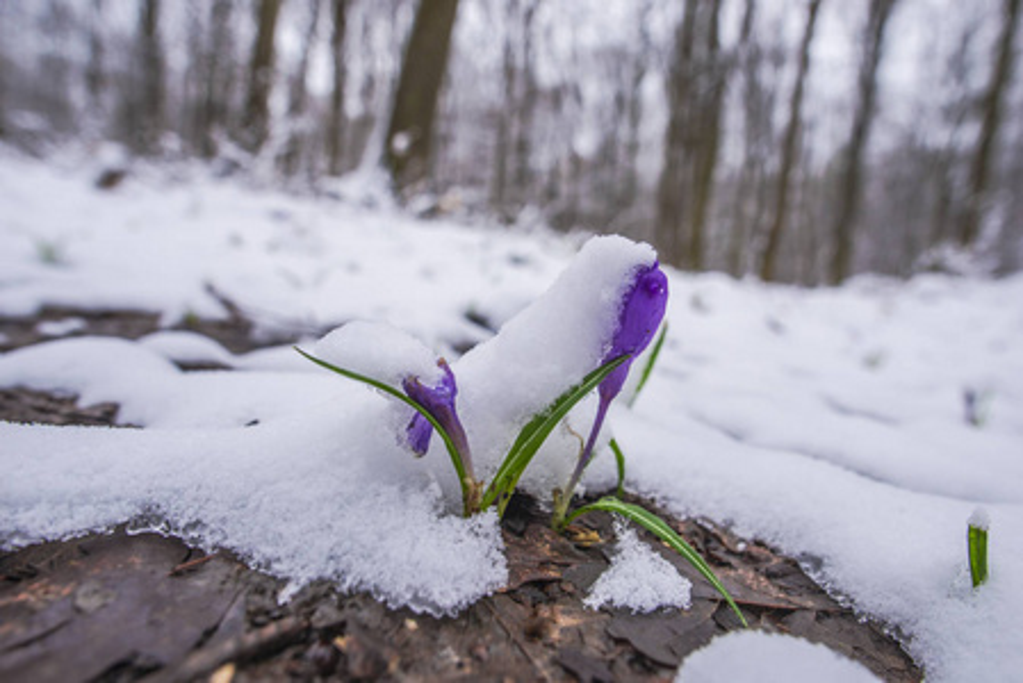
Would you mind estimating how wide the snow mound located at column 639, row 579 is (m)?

About 0.021 m.

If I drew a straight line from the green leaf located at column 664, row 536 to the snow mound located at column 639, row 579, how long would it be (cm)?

About 1.6 cm.

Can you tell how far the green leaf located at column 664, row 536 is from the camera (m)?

About 0.148 m.

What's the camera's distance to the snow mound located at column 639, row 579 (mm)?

About 156 mm.

